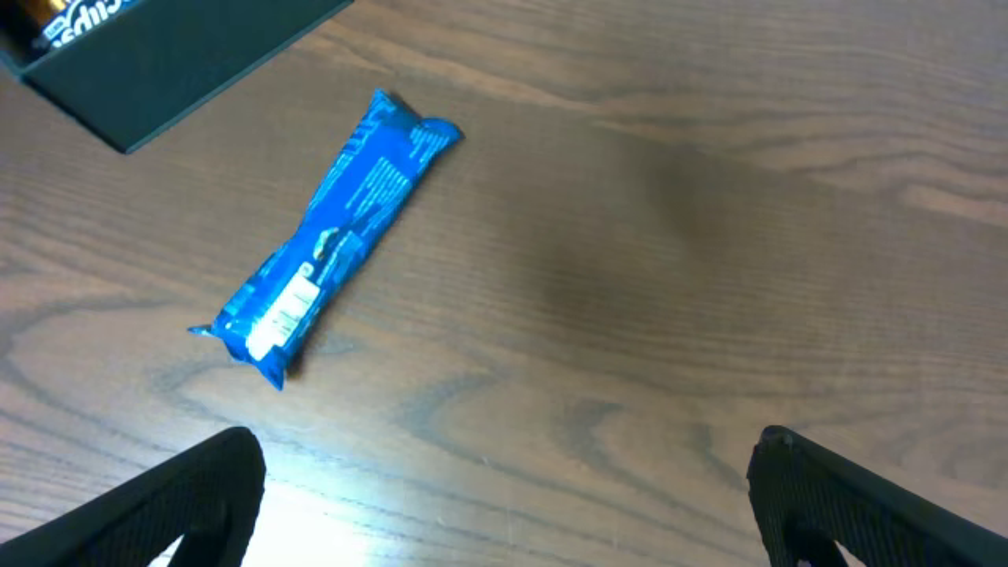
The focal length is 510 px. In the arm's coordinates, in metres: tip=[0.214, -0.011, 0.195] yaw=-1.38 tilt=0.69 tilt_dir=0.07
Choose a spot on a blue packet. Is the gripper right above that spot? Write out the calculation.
Blue packet: pixel (394, 147)
Where the gripper would land: (465, 432)
Error right in the picture: about -0.045 m
Error up in the picture: about 0.156 m
Picture right, in the arm's axes = (cos(yaw), sin(yaw)) = (cos(-1.38), sin(-1.38)) = (0.190, -0.982)
Picture up, in the arm's axes = (-sin(yaw), cos(yaw)) = (0.982, 0.190)
Move = error right * picture right + error up * picture up = -0.045 * (0.190, -0.982) + 0.156 * (0.982, 0.190) = (0.145, 0.074) m
New position = tip + move = (0.214, -0.011) + (0.145, 0.074) = (0.359, 0.063) m
Distance to move = sqrt(0.145^2 + 0.074^2) = 0.163 m
Lined up (within 0.02 m)? 0.163 >= 0.02, so no
